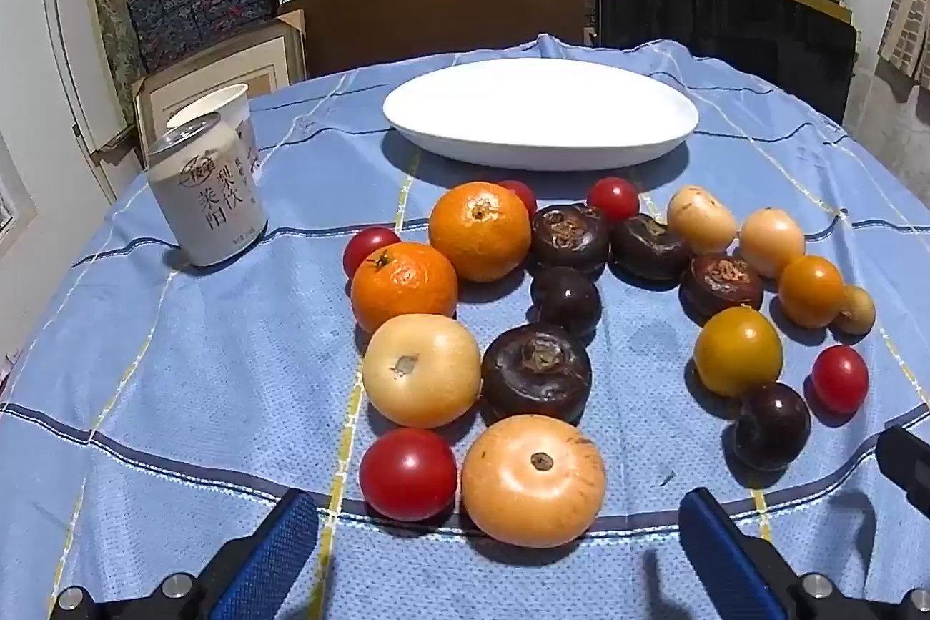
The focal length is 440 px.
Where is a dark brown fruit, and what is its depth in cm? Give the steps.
Pixel: (536, 372)
Opposite edges: (481, 369), (590, 374)
Apparent size = sqrt((590 - 481)^2 + (374 - 369)^2) = 109 px
Physical size ≈ 3.9 cm
Distance = focal length * physical size / apparent size = 440 * 3.9 / 109 = 15.7 cm
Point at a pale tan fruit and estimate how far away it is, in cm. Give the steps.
Pixel: (534, 480)
Opposite edges: (461, 473), (606, 489)
Apparent size = sqrt((606 - 461)^2 + (489 - 473)^2) = 146 px
Physical size ≈ 4.3 cm
Distance = focal length * physical size / apparent size = 440 * 4.3 / 146 = 13.0 cm
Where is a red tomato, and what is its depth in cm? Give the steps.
Pixel: (409, 474)
Opposite edges: (408, 428), (408, 523)
Apparent size = 523 - 428 = 95 px
Physical size ≈ 2.9 cm
Distance = focal length * physical size / apparent size = 440 * 2.9 / 95 = 13.4 cm
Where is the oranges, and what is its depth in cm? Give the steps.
Pixel: (404, 287)
Opposite edges: (350, 295), (455, 271)
Apparent size = sqrt((455 - 350)^2 + (295 - 271)^2) = 108 px
Physical size ≈ 4.4 cm
Distance = focal length * physical size / apparent size = 440 * 4.4 / 108 = 17.9 cm
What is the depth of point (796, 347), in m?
0.182
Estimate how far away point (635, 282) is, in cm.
20.8
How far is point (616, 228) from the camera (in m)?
0.204
